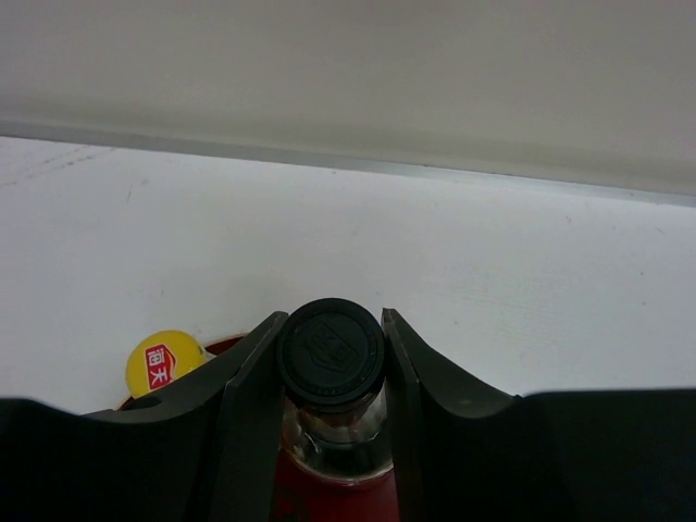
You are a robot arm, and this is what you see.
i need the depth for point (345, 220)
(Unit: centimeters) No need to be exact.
44 cm
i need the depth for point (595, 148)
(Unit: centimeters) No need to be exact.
43 cm
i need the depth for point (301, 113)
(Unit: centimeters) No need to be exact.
46 cm
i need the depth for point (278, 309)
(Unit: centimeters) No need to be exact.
40 cm
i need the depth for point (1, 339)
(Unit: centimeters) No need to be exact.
39 cm
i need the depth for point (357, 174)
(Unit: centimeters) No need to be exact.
47 cm
